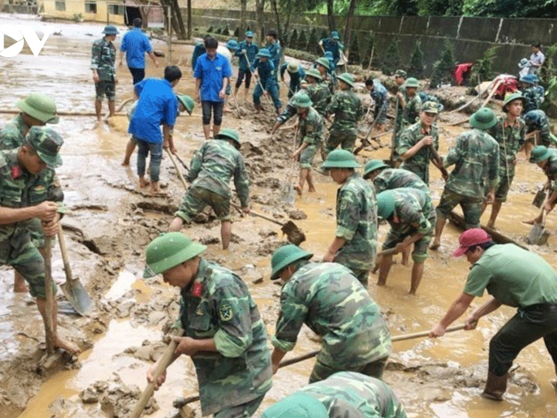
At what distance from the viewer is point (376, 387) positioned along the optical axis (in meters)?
2.26

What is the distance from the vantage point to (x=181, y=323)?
3.30m

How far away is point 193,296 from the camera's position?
10.3 ft

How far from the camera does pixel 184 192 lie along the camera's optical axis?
857 cm

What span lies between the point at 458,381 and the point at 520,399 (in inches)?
19.6

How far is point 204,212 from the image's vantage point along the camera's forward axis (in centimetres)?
810

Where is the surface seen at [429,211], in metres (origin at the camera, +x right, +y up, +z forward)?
(1.63, -0.03, 6.16)

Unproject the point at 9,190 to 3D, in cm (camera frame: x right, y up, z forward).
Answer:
(-185, 13, 407)

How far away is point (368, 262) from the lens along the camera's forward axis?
17.1ft

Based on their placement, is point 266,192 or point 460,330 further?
point 266,192

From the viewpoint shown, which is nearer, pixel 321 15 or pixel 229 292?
pixel 229 292

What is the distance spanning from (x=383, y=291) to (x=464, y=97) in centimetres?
1264

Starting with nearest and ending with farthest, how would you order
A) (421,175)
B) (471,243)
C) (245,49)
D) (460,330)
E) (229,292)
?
(229,292) → (471,243) → (460,330) → (421,175) → (245,49)

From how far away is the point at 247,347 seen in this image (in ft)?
10.2

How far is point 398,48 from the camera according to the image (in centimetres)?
2412

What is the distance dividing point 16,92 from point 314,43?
18348mm

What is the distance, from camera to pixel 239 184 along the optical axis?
22.1 ft

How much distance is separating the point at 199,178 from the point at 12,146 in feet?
6.92

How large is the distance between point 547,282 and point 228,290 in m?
2.50

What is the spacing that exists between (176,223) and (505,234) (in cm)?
513

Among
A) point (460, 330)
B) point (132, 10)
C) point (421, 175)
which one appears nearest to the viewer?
point (460, 330)

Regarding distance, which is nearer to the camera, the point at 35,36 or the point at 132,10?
the point at 35,36

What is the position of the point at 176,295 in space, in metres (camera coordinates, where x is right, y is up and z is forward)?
(-1.02, -0.86, 5.85)
